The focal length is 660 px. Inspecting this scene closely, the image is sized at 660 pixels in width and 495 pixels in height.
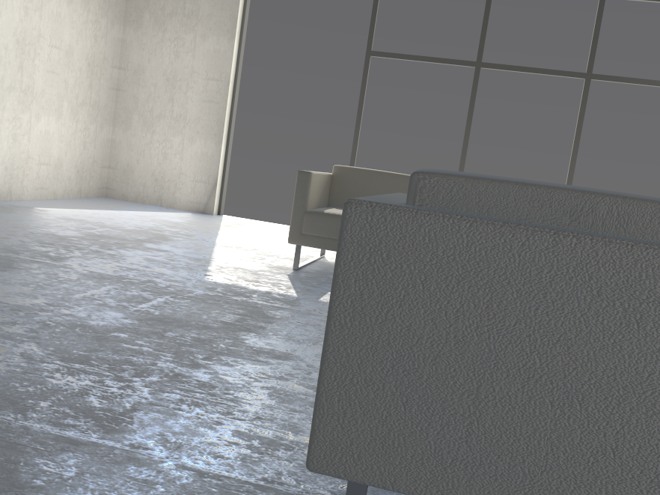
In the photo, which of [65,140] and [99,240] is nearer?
[99,240]

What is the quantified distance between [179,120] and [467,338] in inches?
234

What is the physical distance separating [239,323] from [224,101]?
14.1 feet

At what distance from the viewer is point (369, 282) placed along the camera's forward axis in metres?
1.01

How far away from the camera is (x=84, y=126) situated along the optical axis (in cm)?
619

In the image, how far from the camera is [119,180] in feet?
22.0

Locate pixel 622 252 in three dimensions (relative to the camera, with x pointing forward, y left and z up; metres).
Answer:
(0.93, -0.41, -0.01)

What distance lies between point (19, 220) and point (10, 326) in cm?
253

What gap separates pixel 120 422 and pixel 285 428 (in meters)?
0.38

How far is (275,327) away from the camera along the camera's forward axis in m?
2.54

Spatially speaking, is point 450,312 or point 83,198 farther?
point 83,198

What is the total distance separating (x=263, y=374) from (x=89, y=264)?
1.61 m

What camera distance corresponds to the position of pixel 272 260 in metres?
4.18

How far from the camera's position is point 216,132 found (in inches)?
254

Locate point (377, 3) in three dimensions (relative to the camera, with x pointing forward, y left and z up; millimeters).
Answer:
(6193, -445, 2288)

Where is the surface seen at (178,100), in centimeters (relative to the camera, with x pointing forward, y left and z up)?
(650, 150, 145)

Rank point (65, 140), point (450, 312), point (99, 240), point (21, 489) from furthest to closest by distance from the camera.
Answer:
point (65, 140) > point (99, 240) > point (21, 489) > point (450, 312)

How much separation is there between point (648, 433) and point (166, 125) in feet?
20.2

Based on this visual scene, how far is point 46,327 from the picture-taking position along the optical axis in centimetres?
212

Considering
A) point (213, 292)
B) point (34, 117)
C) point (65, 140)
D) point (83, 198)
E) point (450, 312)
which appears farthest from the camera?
point (83, 198)

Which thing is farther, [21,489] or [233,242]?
[233,242]

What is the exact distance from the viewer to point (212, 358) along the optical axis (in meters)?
2.06

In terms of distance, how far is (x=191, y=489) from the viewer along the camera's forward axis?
1257 mm
